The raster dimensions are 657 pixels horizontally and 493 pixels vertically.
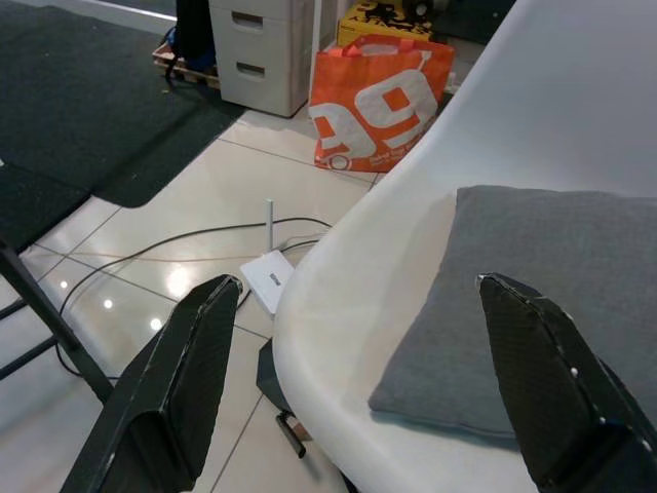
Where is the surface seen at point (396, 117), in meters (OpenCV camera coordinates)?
(0.154, -0.306, 1.007)

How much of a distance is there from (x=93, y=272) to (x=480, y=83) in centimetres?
80.7

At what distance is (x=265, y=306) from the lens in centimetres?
83.5

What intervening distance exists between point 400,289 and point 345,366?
0.102 meters

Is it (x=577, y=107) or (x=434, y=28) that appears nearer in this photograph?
(x=577, y=107)

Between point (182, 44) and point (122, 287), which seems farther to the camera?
point (182, 44)

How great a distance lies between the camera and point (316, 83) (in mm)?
976

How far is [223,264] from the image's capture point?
0.893 meters

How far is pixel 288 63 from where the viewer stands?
112.1cm

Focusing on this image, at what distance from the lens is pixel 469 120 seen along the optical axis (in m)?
0.482

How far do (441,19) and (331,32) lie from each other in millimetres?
313

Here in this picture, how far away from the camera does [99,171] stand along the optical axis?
3.406 feet

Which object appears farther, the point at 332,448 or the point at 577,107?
the point at 577,107

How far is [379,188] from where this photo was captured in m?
0.490

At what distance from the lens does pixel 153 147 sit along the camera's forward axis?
1.109 metres

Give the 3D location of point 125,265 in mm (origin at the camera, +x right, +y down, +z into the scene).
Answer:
(-436, 44, 877)

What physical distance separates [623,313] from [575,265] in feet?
0.172

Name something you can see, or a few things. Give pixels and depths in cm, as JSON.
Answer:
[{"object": "orange shopping bag", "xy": [380, 102], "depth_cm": 97.9}, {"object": "small white router", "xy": [270, 280], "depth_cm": 86.1}]
